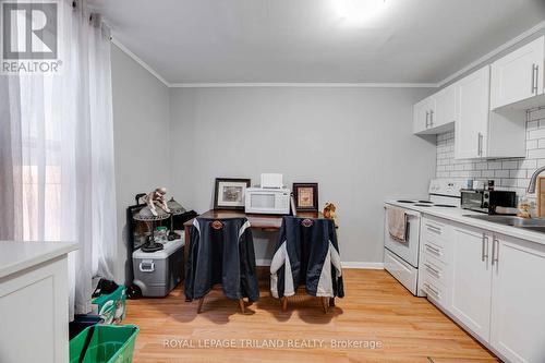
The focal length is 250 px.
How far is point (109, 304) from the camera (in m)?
1.90
